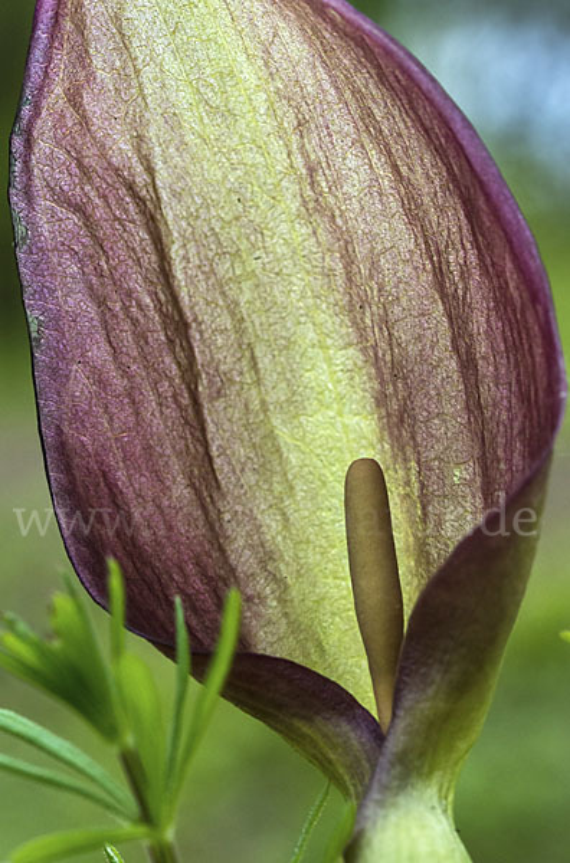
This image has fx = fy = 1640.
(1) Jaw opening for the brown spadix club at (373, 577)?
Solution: 0.8 cm wide.
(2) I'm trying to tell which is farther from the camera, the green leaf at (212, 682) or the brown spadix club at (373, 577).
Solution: It would be the brown spadix club.
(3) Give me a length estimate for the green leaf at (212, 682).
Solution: It comes to about 2.6 cm.
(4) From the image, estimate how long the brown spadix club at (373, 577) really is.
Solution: close to 5.3 cm
